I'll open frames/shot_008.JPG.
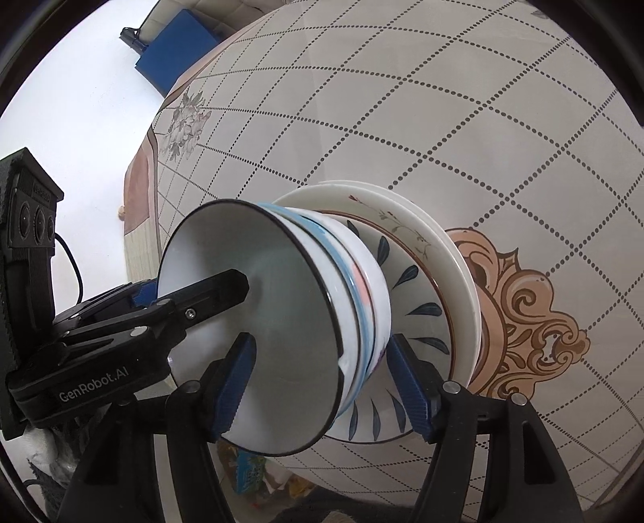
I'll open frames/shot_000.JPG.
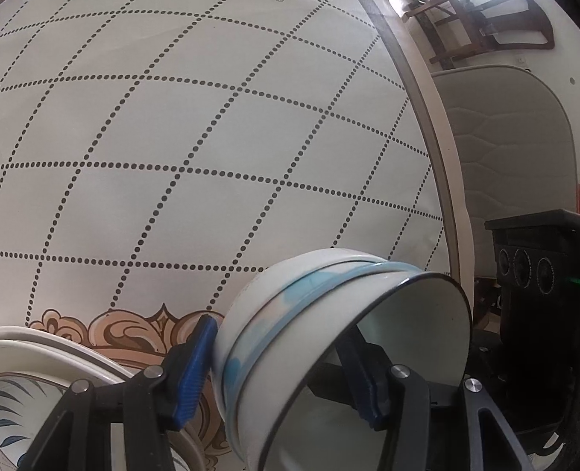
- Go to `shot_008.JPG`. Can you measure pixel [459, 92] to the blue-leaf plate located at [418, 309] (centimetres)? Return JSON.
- {"estimate_cm": 15.5}
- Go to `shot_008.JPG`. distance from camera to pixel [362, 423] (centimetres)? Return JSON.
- {"estimate_cm": 17.3}
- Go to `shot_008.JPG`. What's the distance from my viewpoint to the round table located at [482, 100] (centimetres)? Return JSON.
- {"estimate_cm": 11.1}
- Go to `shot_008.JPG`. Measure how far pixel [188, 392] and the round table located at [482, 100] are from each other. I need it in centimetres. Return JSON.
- {"estimate_cm": 22.9}
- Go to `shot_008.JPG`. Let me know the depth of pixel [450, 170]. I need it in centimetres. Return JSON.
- {"estimate_cm": 13.9}
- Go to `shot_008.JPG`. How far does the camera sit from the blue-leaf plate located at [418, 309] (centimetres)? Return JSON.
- {"estimate_cm": 14.1}
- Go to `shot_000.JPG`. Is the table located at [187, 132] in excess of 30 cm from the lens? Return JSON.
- {"estimate": false}
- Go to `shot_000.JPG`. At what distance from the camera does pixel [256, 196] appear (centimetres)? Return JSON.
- {"estimate_cm": 16.0}
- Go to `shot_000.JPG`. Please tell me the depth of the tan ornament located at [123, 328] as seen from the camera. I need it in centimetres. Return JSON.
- {"estimate_cm": 13.4}
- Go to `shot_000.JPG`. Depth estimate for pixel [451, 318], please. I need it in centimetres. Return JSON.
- {"estimate_cm": 11.3}
